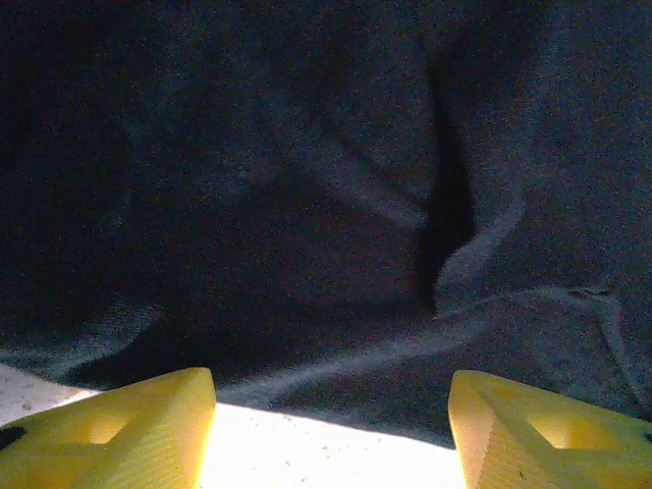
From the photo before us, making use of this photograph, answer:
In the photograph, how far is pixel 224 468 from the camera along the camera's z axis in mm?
124

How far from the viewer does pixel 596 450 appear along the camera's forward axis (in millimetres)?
59

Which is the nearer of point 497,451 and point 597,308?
point 497,451

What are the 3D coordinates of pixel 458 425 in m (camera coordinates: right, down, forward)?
(0.030, 0.041, 0.089)

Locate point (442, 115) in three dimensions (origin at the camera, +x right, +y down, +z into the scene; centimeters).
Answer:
(4.1, -4.5, 14.0)

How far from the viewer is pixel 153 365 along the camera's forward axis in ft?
0.34

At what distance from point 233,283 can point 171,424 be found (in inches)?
1.77

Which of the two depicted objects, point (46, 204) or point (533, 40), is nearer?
point (46, 204)

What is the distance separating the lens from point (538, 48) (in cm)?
15.4

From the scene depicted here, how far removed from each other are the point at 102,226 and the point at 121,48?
40 millimetres

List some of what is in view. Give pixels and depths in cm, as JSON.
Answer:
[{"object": "creased shirt hem", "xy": [336, 377], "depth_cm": 14.0}]

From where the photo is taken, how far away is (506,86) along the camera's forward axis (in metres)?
0.15

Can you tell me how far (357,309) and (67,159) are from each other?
0.307 feet

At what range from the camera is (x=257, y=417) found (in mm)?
126

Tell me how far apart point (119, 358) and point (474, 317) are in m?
0.14

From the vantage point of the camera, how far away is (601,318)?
24.8cm

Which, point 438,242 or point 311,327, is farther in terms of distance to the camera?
point 438,242

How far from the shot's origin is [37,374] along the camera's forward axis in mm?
90
